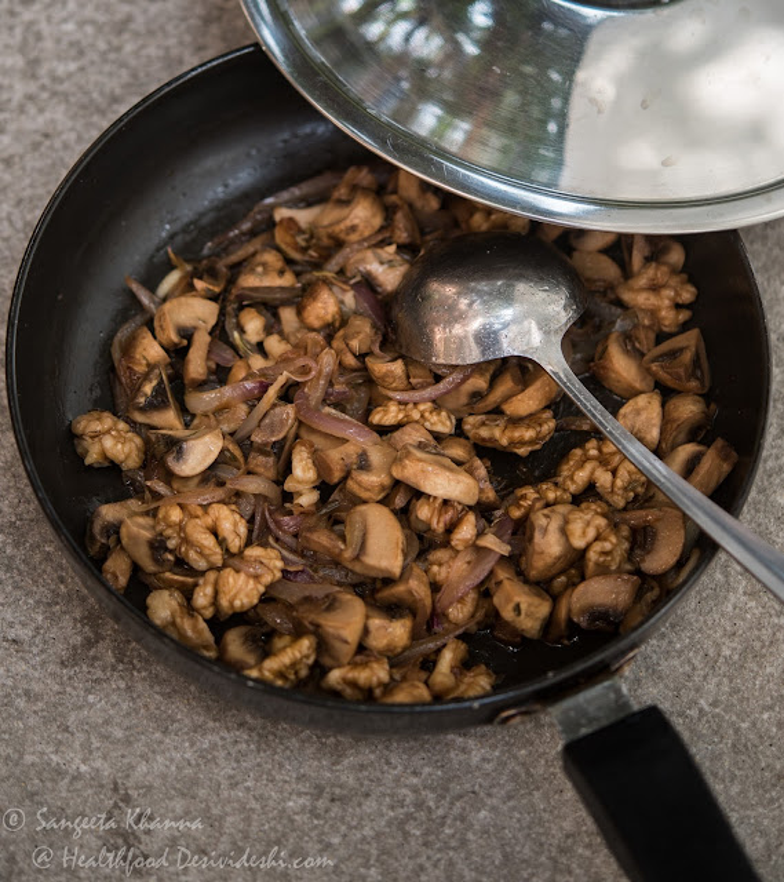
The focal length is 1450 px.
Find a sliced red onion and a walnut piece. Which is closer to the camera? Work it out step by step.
Sliced red onion: at (267, 207), depth ≈ 54.4 cm
Walnut piece: at (510, 432), depth ≈ 48.3 cm
Comparison: 48.3 < 54.4
Closer: walnut piece
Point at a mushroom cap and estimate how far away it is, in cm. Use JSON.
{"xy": [335, 626], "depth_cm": 44.0}
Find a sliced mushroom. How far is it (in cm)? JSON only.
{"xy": [434, 476], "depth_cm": 46.1}
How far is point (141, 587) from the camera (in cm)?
47.3
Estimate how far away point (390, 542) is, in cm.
45.9
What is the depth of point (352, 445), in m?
0.48
